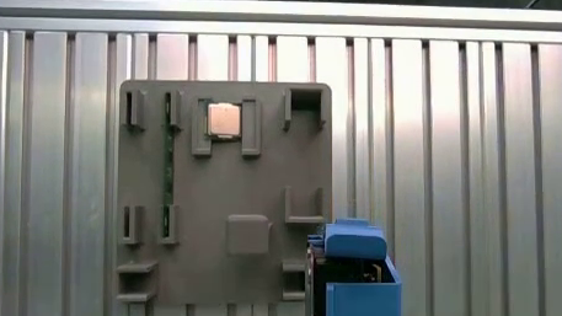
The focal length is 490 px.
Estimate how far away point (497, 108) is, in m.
0.506
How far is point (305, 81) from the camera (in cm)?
49.0
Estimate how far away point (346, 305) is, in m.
0.128
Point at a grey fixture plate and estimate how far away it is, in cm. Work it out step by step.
Position in the image: (225, 160)
Opposite edges: (222, 302), (226, 82)
Size in pixels = sqrt((226 - 222)^2 + (302 - 82)^2) = 220 px
Actual size: about 21.4 cm
Depth = focal length * actual size / size in pixels = 490 * 21.4 / 220 = 47.7 cm
